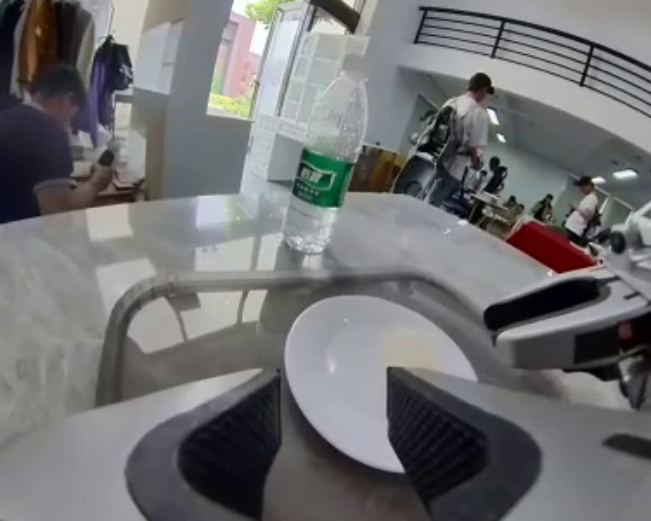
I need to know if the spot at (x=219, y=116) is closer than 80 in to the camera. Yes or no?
yes

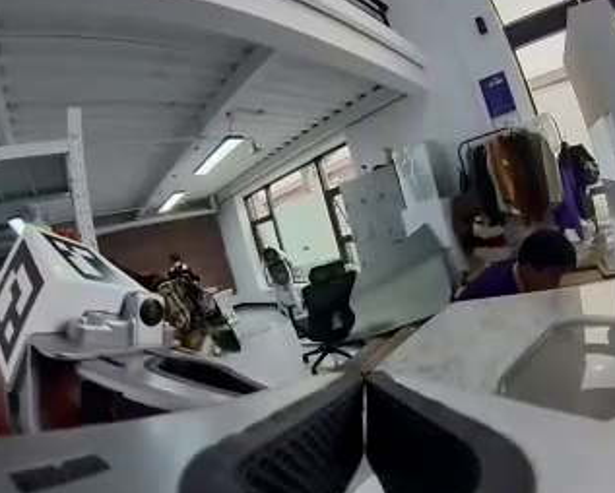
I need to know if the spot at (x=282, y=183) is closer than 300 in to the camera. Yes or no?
yes

